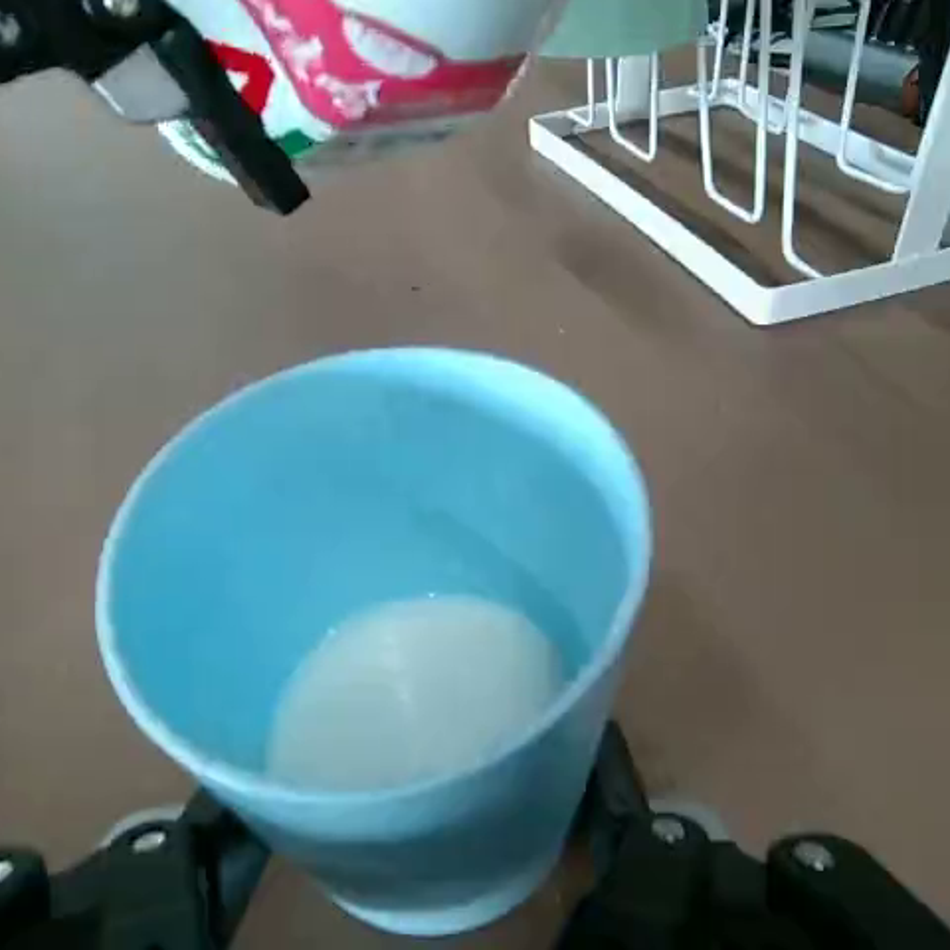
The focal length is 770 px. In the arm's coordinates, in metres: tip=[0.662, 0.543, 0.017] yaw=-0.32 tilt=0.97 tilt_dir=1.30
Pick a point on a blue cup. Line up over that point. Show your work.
Blue cup: at (377, 515)
Going straight down, the gripper lands at: (435, 746)
Offset right in the image ≈ -0.008 m
Offset up in the image ≈ 0.026 m
Image right, in the arm's axes = (cos(yaw), sin(yaw)) = (cos(-0.32), sin(-0.32)) = (0.949, -0.315)
Image up, in the arm's axes = (-sin(yaw), cos(yaw)) = (0.315, 0.949)
Move = offset right * image right + offset up * image up = -0.008 * (0.949, -0.315) + 0.026 * (0.315, 0.949) = (0.001, 0.027) m
New position = tip + move = (0.662, 0.543) + (0.001, 0.027) = (0.663, 0.570) m
Distance to move = sqrt(0.001^2 + 0.027^2) = 0.027 m
Already lined up (within 0.02 m)? 0.027 >= 0.02, so no
